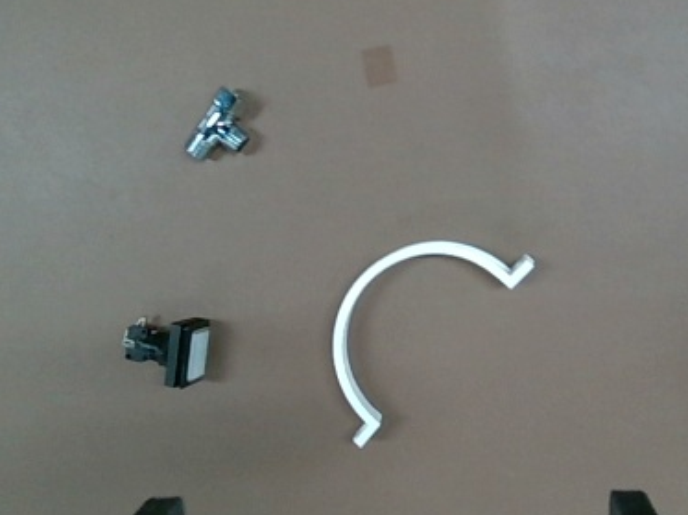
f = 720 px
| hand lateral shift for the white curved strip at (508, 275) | right: 57 mm |
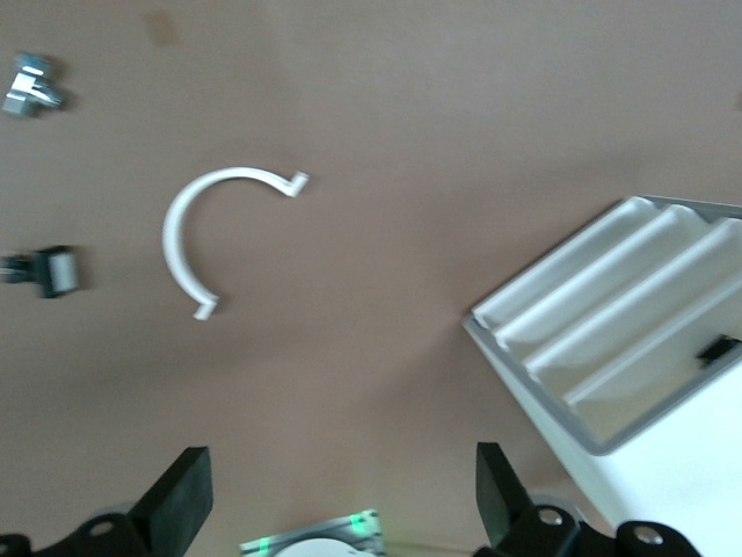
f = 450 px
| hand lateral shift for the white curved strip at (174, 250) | left: 204 mm |
